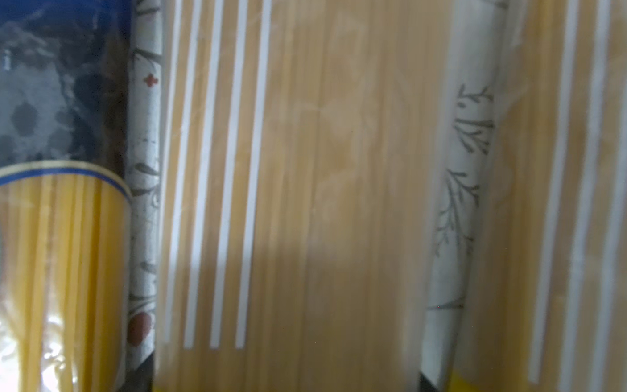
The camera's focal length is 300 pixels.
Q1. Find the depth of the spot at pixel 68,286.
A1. 7.0 centimetres

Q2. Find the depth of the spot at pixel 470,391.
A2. 9.7 centimetres

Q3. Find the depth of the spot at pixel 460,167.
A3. 10.8 centimetres

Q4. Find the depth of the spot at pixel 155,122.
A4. 9.3 centimetres

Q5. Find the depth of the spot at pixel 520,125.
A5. 8.6 centimetres

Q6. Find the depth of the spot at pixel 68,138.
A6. 7.0 centimetres

